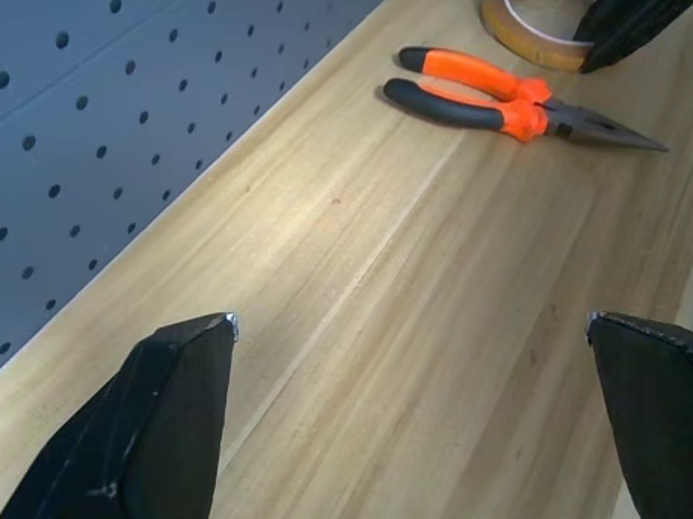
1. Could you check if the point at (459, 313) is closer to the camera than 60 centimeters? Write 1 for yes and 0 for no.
1
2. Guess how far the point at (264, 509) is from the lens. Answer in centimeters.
21.6 centimeters
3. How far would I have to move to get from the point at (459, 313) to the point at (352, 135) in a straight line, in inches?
4.7 inches
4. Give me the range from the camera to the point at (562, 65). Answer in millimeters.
374 millimeters
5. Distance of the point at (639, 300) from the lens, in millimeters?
281 millimeters
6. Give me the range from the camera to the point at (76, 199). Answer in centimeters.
23.2 centimeters
